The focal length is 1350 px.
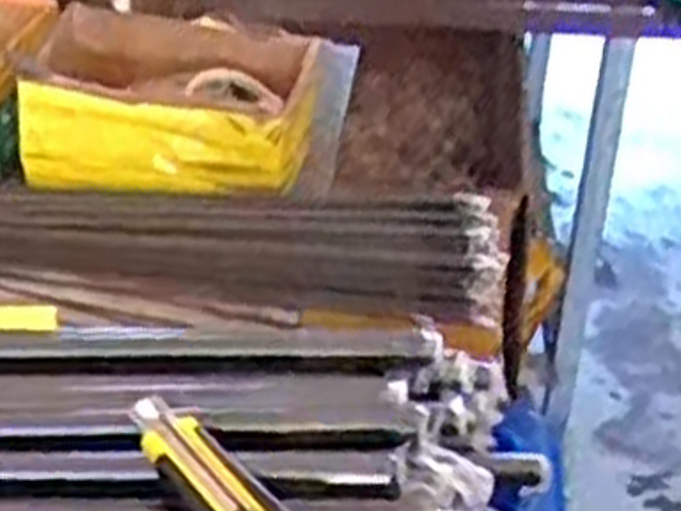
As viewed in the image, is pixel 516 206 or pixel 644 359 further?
pixel 644 359

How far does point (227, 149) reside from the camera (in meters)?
0.966

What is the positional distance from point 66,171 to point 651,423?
4.557ft

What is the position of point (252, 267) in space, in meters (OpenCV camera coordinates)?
(-0.061, 0.008, 0.941)

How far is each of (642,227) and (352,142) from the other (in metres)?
0.751

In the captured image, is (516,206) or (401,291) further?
(516,206)

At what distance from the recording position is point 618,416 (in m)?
2.150

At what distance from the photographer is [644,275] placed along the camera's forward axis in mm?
2377

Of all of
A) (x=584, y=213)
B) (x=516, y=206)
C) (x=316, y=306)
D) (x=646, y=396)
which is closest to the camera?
(x=316, y=306)

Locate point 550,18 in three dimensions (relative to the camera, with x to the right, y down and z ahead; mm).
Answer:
(258, -290, 1698)

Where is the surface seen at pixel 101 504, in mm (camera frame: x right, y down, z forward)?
(-111, 116, 620)

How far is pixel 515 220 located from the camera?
156.5 centimetres

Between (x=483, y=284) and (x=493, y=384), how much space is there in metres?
0.133

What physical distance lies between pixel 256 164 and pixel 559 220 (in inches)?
61.53

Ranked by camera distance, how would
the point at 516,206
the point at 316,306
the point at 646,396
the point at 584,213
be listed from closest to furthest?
the point at 316,306, the point at 516,206, the point at 584,213, the point at 646,396

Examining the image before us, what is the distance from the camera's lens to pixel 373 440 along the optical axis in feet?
2.176

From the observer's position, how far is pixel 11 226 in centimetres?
99.3

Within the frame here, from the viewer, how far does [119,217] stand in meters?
0.977

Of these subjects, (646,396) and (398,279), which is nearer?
(398,279)

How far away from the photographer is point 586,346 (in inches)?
88.52

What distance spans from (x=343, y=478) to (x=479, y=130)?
155.1 cm

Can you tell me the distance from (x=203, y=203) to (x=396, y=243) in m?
0.145

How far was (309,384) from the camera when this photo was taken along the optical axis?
694 mm
